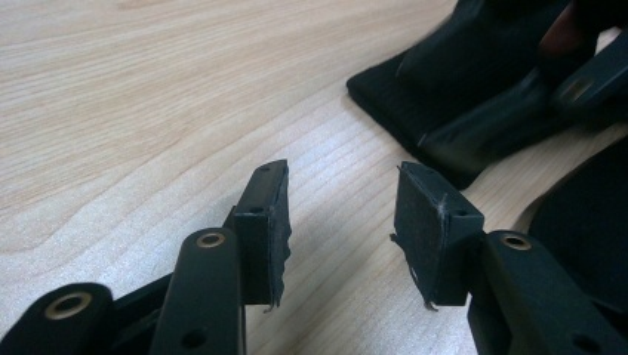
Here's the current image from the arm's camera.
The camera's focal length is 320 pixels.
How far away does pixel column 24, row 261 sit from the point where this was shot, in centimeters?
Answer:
Approximately 10.2 centimeters
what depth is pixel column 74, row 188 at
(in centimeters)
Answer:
Approximately 11.6 centimeters
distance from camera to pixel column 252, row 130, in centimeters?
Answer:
Approximately 14.1 centimeters
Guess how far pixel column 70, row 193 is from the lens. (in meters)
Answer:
Approximately 0.115 meters
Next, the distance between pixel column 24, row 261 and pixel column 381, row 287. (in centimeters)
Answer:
Approximately 11.9 centimeters
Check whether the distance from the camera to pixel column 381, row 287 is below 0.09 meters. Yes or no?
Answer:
No
